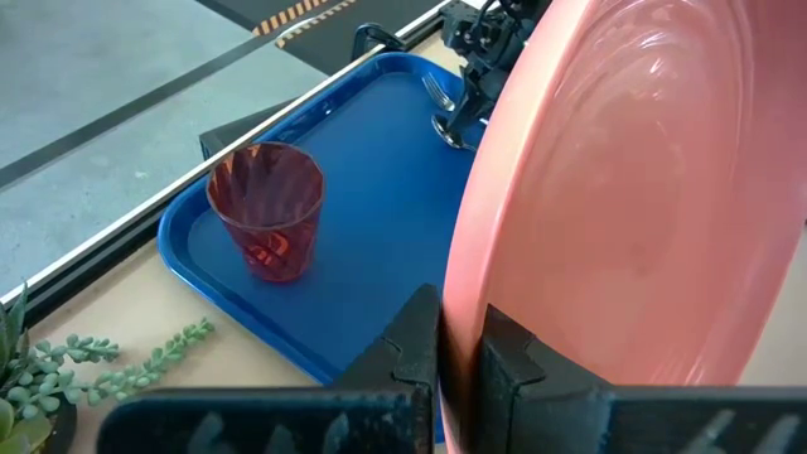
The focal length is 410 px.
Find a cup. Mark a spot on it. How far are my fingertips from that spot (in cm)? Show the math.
Where the fingertips would meet: at (445, 303), depth ≈ 11.0 cm
Cup: at (267, 180), depth ≈ 37.8 cm
Forward = object depth - fingertip depth = 37.8 - 11.0 = 26.8 cm
Right of the fingertips ≈ -13.9 cm
Down from the fingertips ≈ -6.6 cm
Total distance = sqrt(forward^2 + right^2 + down^2) = sqrt(26.8^2 + (-13.9)^2 + (-6.6)^2) = 30.9 cm
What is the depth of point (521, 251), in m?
0.11
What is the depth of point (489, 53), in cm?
45.1
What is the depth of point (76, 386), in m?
0.28
